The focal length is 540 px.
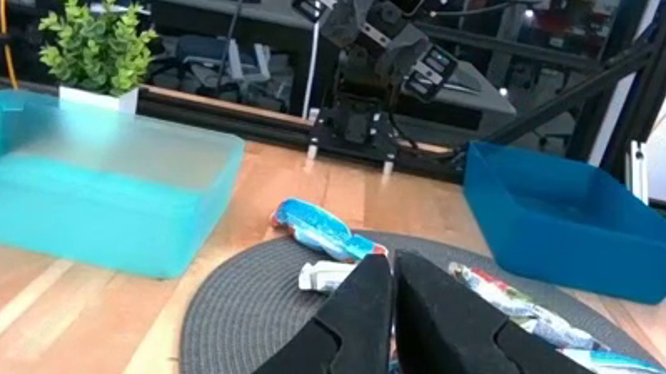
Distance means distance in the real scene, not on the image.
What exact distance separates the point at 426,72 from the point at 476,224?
0.631 feet

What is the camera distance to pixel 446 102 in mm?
1046

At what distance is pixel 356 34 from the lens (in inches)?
20.83

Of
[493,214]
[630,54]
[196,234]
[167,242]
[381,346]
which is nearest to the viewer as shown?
[381,346]

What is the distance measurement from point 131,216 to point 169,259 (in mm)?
44

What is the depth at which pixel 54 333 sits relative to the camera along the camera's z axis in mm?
334

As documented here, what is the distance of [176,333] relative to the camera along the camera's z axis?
0.357 meters

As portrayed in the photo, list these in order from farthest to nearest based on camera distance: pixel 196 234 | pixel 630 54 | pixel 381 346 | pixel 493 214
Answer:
1. pixel 630 54
2. pixel 493 214
3. pixel 196 234
4. pixel 381 346

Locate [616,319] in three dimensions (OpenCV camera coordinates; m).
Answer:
(0.260, 0.122, 0.498)

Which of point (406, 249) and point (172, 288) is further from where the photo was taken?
point (406, 249)

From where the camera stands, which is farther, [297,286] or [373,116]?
[373,116]

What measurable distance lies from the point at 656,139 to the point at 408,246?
0.495 meters

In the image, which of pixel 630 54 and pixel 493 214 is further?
pixel 630 54

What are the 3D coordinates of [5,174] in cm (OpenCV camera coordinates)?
(-23.9, -0.9, 38.7)

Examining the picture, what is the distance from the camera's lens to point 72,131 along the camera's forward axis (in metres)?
0.558

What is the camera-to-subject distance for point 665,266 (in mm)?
518

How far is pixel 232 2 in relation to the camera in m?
1.062

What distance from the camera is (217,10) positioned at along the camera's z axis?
1.013 meters

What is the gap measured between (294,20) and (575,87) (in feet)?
1.737

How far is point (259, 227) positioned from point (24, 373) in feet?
0.841

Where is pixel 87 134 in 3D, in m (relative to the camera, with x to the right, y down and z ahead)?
(-0.257, -0.055, 0.558)

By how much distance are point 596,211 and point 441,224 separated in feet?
0.789

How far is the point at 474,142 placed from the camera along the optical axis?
729 mm
